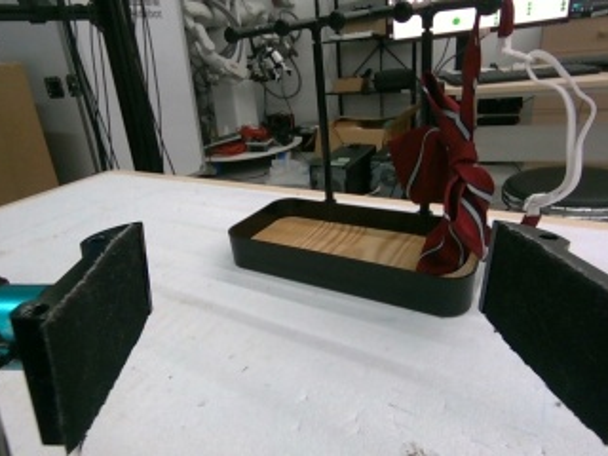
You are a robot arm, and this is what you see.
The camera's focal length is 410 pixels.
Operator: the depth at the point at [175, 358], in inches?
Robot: 10.0 in.
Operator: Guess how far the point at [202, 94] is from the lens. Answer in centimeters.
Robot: 303.8 cm.
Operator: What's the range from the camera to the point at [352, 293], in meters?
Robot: 0.304 m.
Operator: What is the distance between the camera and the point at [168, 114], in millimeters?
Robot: 2394 mm.
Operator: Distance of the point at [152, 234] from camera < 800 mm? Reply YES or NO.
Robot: YES.
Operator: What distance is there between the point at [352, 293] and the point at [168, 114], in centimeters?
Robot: 236.5 cm.
